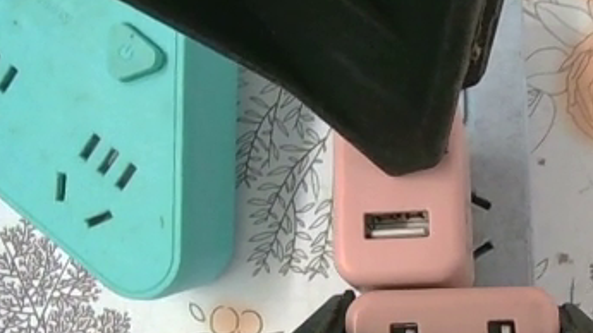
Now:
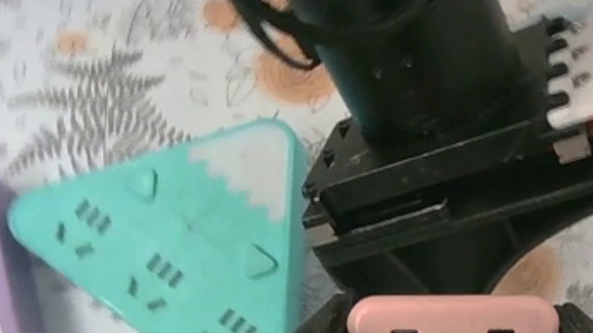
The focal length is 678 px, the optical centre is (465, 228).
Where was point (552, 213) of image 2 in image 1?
moved
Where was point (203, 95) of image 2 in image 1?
out of view
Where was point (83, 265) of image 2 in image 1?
out of view
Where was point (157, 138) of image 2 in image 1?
out of view
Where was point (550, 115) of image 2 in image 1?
out of view
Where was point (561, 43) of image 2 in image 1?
out of view
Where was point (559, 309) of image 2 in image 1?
on the gripper
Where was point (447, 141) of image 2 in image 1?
out of view
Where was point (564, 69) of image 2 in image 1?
out of view
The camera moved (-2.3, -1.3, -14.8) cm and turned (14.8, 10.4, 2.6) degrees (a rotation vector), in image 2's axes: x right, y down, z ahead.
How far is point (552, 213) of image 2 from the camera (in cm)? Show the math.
In image 1: it moved, so can't triangulate
Estimated depth ≈ 20.7 cm
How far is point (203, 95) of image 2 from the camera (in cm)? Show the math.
In image 1: out of view, so can't triangulate
Estimated depth ≈ 37.3 cm
